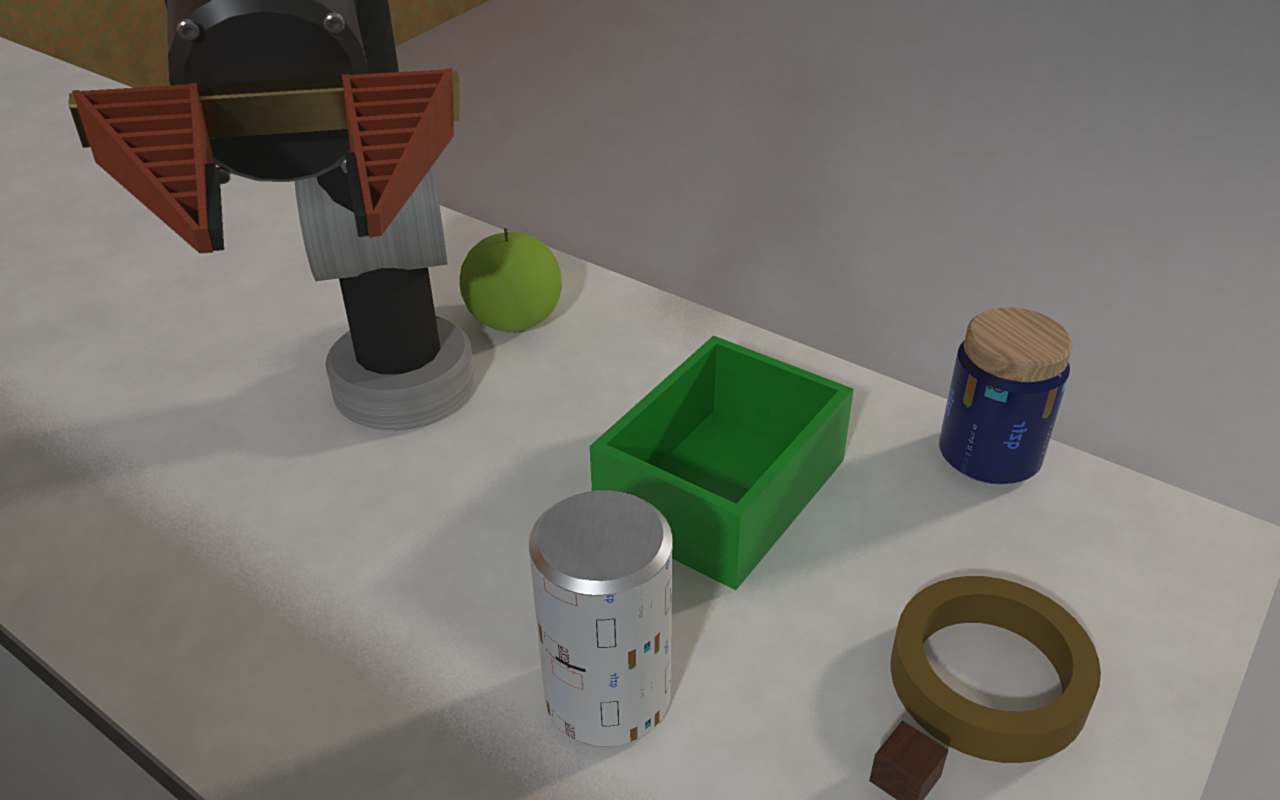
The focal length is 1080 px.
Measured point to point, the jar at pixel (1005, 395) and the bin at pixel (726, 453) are 18 cm apart.
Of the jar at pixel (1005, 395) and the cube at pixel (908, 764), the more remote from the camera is the jar.
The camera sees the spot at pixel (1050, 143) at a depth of 308 cm.
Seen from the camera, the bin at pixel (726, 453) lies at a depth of 72 cm.
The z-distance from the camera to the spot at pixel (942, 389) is 219 cm.
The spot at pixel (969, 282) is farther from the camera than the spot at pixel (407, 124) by 224 cm.
